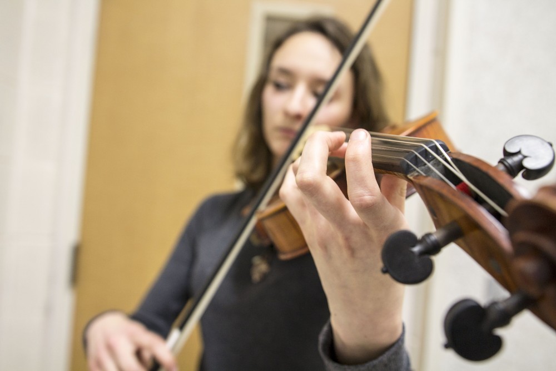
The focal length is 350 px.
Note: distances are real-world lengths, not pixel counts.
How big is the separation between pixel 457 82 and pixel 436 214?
2.32 feet

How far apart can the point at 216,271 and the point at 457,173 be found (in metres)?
0.41

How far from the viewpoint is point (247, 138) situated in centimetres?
86

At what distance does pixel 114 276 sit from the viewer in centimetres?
101

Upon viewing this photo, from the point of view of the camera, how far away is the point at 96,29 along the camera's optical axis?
3.34 ft

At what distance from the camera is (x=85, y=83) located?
1.02 meters

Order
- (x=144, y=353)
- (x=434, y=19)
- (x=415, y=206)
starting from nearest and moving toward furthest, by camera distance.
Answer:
(x=415, y=206) → (x=144, y=353) → (x=434, y=19)

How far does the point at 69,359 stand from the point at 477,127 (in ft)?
4.00

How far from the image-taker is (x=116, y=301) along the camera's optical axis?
3.32 feet

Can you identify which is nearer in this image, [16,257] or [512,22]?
[512,22]

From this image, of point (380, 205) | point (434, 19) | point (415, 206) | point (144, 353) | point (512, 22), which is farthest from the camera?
point (434, 19)

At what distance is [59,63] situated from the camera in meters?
0.99

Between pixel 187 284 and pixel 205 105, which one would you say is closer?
pixel 187 284

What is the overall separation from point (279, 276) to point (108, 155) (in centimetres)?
69

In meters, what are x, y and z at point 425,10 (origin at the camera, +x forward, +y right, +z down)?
(0.93, 0.39, -0.46)

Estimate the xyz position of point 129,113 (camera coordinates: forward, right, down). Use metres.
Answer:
(1.02, -0.43, -0.21)

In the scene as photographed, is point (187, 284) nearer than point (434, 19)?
Yes

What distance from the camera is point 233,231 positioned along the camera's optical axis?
72 cm

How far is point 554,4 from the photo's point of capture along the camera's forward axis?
43cm

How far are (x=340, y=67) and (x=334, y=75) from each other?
17mm

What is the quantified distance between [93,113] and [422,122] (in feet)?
3.04

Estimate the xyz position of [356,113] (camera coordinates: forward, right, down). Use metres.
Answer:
(0.73, 0.16, -0.15)

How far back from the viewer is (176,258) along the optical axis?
0.78m
